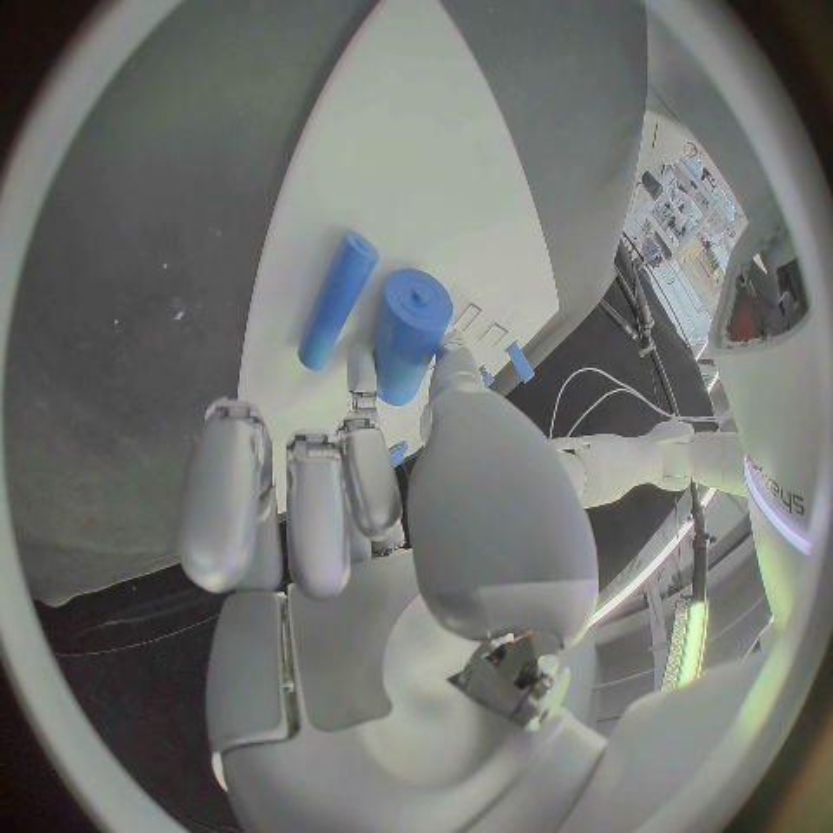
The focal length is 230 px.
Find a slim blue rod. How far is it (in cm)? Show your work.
Pixel: (335, 301)
Opposite edges: (304, 362), (365, 238)
Size in pixels = √((365 − 304)² + (362 − 238)²) = 138 px
True size ≈ 4.9 cm
Distance = focal length × true size / size in pixels = 230 × 4.9 / 138 = 8.2 cm
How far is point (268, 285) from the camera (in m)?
0.071
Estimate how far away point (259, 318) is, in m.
0.079
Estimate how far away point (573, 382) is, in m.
0.631
